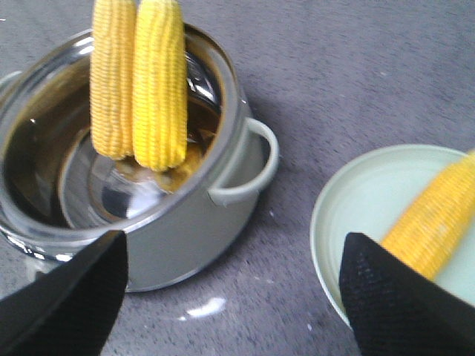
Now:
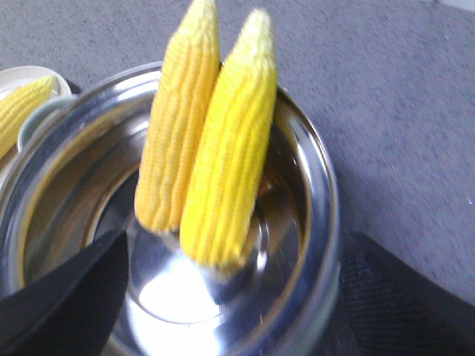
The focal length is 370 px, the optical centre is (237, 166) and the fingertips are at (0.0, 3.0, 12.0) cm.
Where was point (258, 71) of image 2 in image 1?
[164, 4]
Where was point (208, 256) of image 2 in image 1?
[159, 158]
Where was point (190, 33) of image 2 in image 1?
out of view
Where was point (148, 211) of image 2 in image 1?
[104, 138]
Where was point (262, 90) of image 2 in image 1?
[170, 18]
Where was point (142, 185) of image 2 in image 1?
[95, 117]
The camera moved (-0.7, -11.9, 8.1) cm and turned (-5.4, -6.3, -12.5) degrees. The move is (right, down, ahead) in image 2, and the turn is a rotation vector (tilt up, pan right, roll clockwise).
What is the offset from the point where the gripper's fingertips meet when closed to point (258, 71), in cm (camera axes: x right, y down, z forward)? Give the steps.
Same point in image 1: (164, 4)
Lens distortion: small
Corrected for the turn = (164, 4) rotated by (5.4, 6.3, 12.5) degrees = (245, -45)
Shift in y = -45 − 71 = -116 px
Pixels from centre = -45 − 166 = -211 px
Depth = (focal length × move down − pixels from centre × move ahead) / shift = (370 × (-11.9) − (-211) × 8.1) / (-116) = (-4403 − (-1709.1)) / (-116) = -2693.9 / (-116) = 23.2 cm
Right of the camera = (x − centre x) × depth / focal length = (258 − 237) × 23.2 / 370 = 1.3 cm
Down from the camera = (y − centre y) × depth / focal length = (71 − 166) × 23.2 / 370 = -6.0 cm
Offset = (right, down, depth) − fingertips = (1.3, -6.0, 23.2) − (0.0, 3.0, 12.0) = (1.3, -9.0, 11.2) cm
Between the fingers? no
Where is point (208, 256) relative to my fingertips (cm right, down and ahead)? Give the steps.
Same point in image 1: (159, 158)
Lens distortion: small
Corrected for the turn = (159, 158) rotated by (5.4, 6.3, 12.5) degrees = (207, 111)
Shift in y = 111 − 256 = -145 px
Pixels from centre = 111 − 166 = -55 px
Depth = (focal length × move down − pixels from centre × move ahead) / shift = (370 × (-11.9) − (-55) × 8.1) / (-145) = (-4403 − (-445.5)) / (-145) = -3957.5 / (-145) = 27.3 cm
Right of the camera = (x − centre x) × depth / focal length = (208 − 237) × 27.3 / 370 = -2.1 cm
Down from the camera = (y − centre y) × depth / focal length = (256 − 166) × 27.3 / 370 = 6.6 cm
Offset = (right, down, depth) − fingertips = (-2.1, 6.6, 27.3) − (0.0, 3.0, 12.0) = (-2.1, 3.6, 15.3) cm
Between the fingers? no
